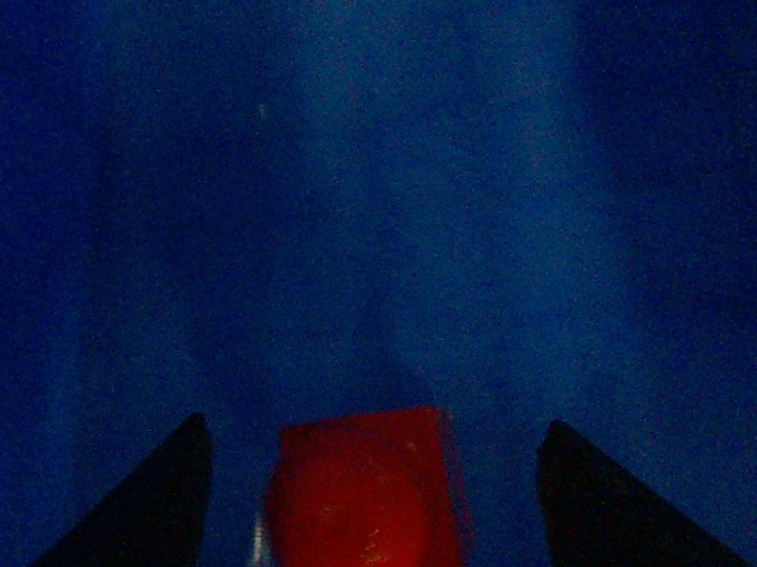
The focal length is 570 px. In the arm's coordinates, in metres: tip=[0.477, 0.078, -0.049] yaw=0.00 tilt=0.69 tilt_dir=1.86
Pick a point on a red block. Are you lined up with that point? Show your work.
Red block: at (362, 513)
Going straight down, the gripper lands at: (372, 432)
Offset right in the image ≈ 0.001 m
Offset up in the image ≈ -0.011 m
Image right, in the arm's axes = (cos(yaw), sin(yaw)) = (cos(0.00), sin(0.00)) = (1.000, 0.000)
Image up, in the arm's axes = (-sin(yaw), cos(yaw)) = (0.000, 1.000)
Move = offset right × image right + offset up × image up = 0.001 × (1.000, 0.000) + (-0.011) × (0.000, 1.000) = (0.001, -0.011) m
New position = tip + move = (0.477, 0.078) + (0.001, -0.011) = (0.478, 0.067) m
Distance to move = √(0.001² + (-0.011)²) = 0.011 m
Lined up (within 0.02 m)? 0.011 < 0.02, so yes
